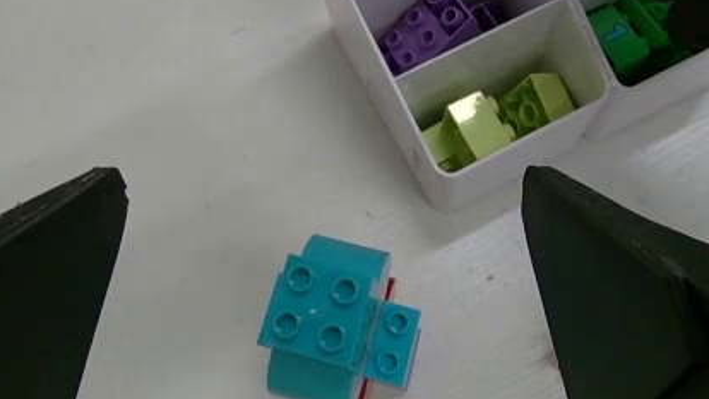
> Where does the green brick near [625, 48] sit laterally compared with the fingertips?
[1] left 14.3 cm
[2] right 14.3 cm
[2]
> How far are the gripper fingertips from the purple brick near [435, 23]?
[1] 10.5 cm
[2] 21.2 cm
[2]
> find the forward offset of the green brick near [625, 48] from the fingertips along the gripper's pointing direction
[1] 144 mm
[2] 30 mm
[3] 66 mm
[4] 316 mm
[1]
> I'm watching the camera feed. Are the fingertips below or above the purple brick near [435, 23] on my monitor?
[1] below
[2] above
[1]
